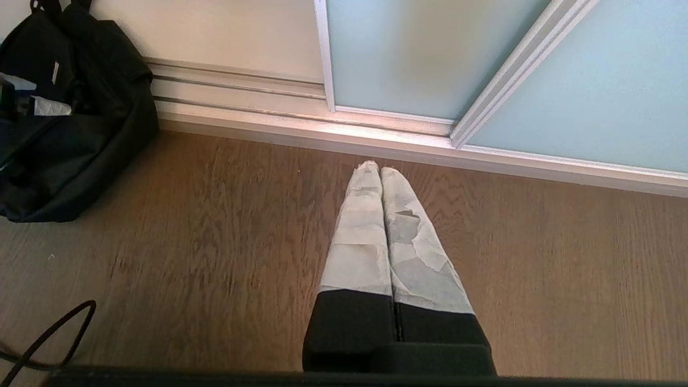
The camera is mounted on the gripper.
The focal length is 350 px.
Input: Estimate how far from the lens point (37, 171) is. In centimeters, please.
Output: 55.0 cm
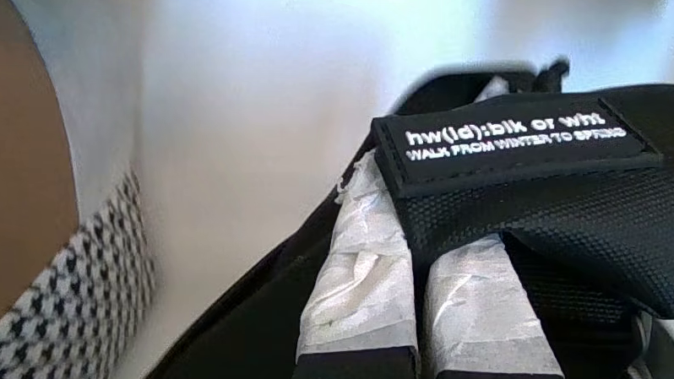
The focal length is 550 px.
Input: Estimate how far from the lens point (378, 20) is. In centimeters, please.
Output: 59.4 cm
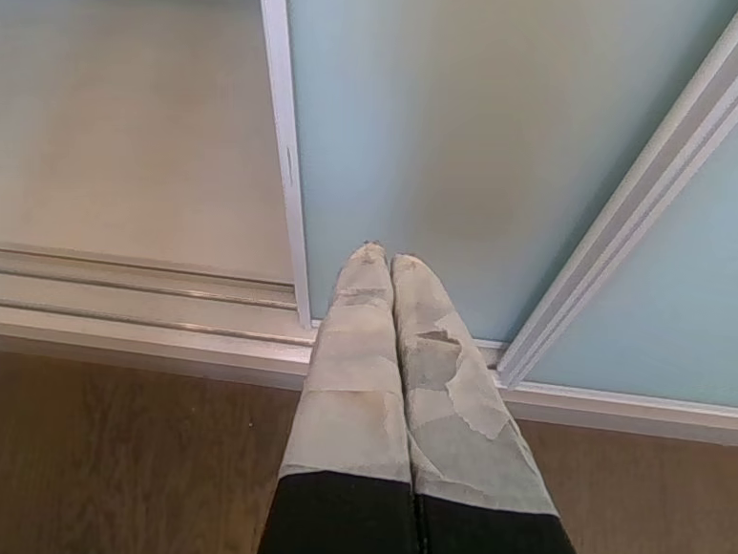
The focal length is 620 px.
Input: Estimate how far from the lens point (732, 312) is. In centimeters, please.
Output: 48.1 cm
